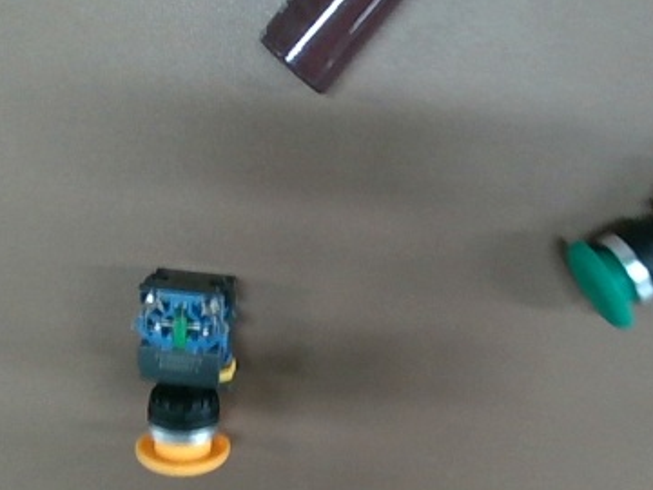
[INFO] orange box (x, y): orange box not visible
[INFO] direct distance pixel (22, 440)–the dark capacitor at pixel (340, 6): 23.2 cm
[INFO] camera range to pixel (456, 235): 28.3 cm
